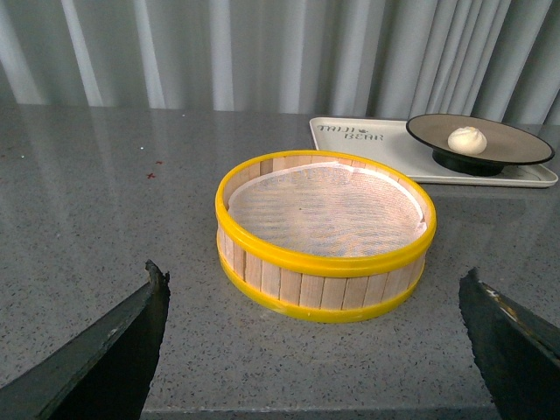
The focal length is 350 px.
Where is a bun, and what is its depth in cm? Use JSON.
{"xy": [465, 139], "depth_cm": 55.1}
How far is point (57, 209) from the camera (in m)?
0.424
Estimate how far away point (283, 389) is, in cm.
24.1
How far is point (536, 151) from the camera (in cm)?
54.0
